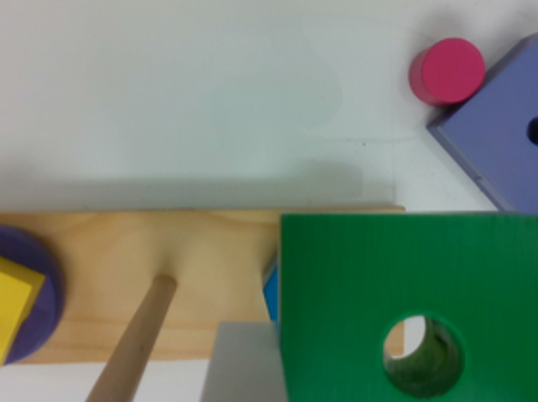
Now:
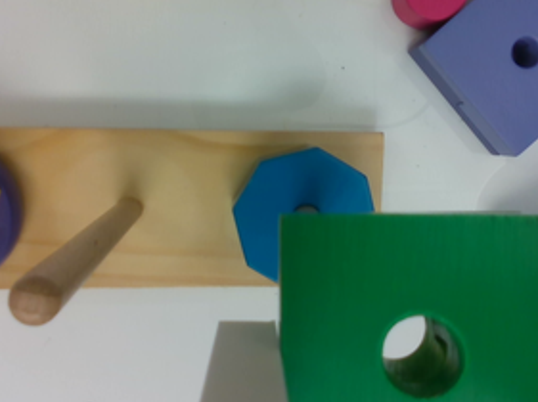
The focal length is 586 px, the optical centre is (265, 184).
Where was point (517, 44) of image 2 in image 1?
[533, 123]
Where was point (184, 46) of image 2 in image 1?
[213, 129]
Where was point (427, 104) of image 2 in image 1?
[447, 176]
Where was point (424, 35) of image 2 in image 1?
[441, 113]
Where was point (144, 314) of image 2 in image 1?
[179, 383]
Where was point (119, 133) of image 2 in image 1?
[154, 215]
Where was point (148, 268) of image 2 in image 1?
[182, 342]
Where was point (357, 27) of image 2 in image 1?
[376, 106]
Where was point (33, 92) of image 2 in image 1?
[73, 177]
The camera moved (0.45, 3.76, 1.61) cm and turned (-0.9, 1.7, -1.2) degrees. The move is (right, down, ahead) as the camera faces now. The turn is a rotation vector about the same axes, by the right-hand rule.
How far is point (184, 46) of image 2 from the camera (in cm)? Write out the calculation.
In image 1: (213, 129)
Lens distortion: small
Without the rotation = (213, 129) rotated by (0.9, -1.7, 1.2) degrees = (197, 118)
Shift in y = 118 - 46 = 72 px
Pixels from centre = 118 - 184 = -66 px
Depth = (focal length * move down - pixels from centre * move ahead) / shift = (586 * 3.76 - (-66) * 1.61) / 72 = (2203.36 - (-106.26)) / 72 = 2309.62 / 72 = 32.1 cm
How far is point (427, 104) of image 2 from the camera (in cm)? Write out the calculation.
In image 1: (447, 176)
Lens distortion: small
Without the rotation = (447, 176) rotated by (0.9, -1.7, 1.2) degrees = (428, 171)
Shift in y = 171 - 104 = 67 px
Pixels from centre = 171 - 184 = -13 px
Depth = (focal length * move down - pixels from centre * move ahead) / shift = (586 * 3.76 - (-13) * 1.61) / 67 = (2203.36 - (-20.93)) / 67 = 2224.29 / 67 = 33.2 cm
